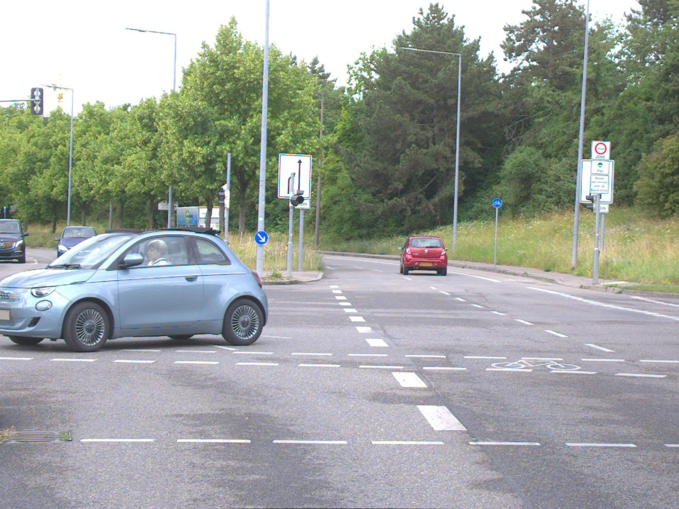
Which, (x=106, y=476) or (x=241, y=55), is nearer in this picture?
(x=106, y=476)

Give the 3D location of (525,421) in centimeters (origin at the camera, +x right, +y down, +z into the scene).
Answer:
(148, 132, 1165)

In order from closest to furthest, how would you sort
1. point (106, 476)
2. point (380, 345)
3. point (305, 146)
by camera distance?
point (106, 476)
point (380, 345)
point (305, 146)

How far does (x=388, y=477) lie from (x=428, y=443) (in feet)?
5.20

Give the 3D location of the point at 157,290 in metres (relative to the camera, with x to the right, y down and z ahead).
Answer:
(-2.26, 0.44, 18.08)

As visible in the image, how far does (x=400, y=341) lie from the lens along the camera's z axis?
20743mm

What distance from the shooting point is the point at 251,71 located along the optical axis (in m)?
61.6

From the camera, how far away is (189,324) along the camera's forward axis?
18422mm

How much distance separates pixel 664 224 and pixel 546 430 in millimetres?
58209

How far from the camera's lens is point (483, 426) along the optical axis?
11386 mm

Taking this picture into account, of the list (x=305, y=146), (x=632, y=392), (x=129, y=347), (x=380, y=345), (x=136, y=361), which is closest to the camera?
(x=632, y=392)

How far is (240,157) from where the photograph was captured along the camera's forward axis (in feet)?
171

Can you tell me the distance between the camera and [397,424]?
11336mm

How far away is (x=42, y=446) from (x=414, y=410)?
11.0 ft

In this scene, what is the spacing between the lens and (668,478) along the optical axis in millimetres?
9166

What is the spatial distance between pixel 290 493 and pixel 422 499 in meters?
0.78

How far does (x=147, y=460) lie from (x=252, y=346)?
9.46m

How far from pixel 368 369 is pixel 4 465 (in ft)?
24.0

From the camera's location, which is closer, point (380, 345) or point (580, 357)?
point (580, 357)

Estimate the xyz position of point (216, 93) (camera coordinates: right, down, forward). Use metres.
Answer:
(-5.35, -6.91, 62.91)

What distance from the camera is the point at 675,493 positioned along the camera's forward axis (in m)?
8.63

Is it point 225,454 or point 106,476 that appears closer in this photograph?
point 106,476

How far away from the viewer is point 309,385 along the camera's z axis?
14180 millimetres
